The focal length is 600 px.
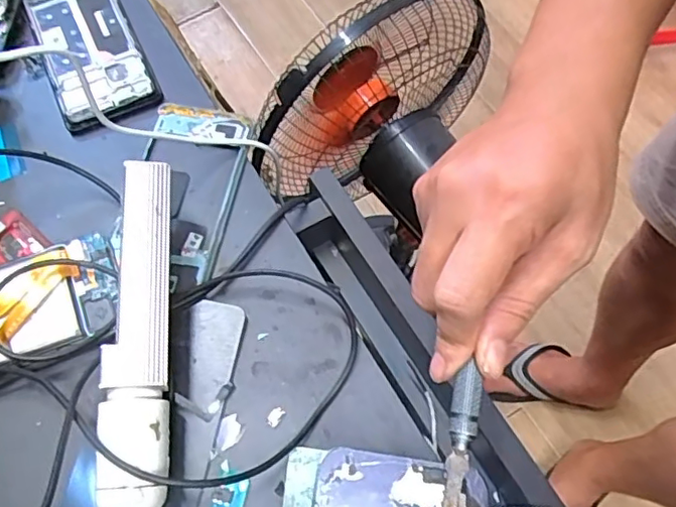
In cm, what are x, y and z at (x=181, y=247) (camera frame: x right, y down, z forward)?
(-10.3, -0.4, 39.1)

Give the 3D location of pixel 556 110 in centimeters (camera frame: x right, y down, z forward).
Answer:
(10.0, -6.6, 28.1)

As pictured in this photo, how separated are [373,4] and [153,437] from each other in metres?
0.514

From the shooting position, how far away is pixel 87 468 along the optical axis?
13.26 inches

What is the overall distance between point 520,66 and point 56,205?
311mm

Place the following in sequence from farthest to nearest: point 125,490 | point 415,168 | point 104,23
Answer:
point 415,168, point 104,23, point 125,490

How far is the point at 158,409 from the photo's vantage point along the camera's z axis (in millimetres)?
311

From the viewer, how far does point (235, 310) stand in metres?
0.373

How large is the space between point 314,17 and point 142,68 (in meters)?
1.156

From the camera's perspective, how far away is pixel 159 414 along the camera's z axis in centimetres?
31.1

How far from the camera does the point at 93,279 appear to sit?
371 millimetres

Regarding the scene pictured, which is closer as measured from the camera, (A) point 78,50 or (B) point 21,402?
(B) point 21,402

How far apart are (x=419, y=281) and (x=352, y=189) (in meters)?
0.581

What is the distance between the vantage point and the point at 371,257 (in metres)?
0.424

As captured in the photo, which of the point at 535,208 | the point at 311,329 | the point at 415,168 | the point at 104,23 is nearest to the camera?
the point at 535,208

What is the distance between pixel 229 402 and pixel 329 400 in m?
0.060

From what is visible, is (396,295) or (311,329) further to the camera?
(396,295)

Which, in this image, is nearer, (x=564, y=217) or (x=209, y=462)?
(x=564, y=217)

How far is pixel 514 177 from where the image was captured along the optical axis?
0.251 meters

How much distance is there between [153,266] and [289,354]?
0.099m

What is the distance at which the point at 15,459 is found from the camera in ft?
1.118

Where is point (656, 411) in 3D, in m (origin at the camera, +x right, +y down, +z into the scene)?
(0.575, 0.286, 1.129)

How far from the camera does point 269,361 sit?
366 mm
